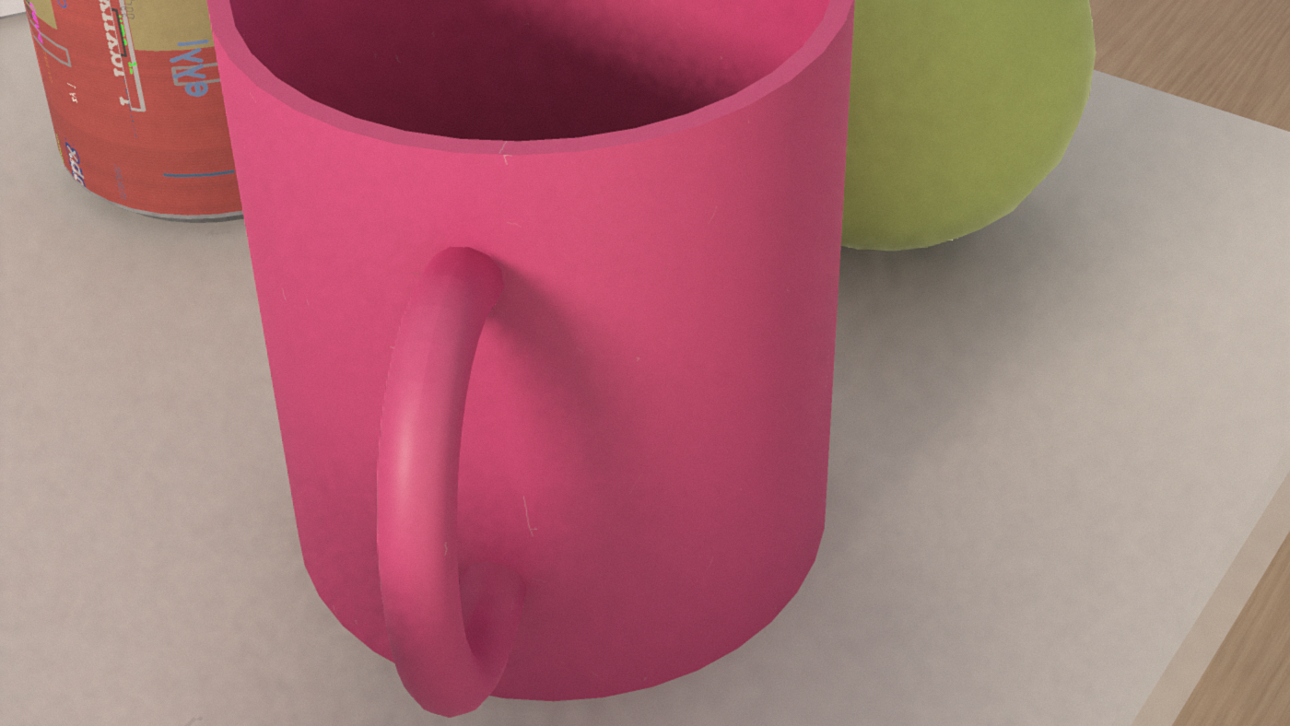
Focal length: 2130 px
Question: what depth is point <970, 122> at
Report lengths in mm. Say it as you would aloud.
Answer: Three hundred seventy millimetres

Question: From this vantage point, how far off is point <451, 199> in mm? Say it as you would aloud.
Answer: Two hundred sixty-seven millimetres

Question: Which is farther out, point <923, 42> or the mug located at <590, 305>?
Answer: Point <923, 42>

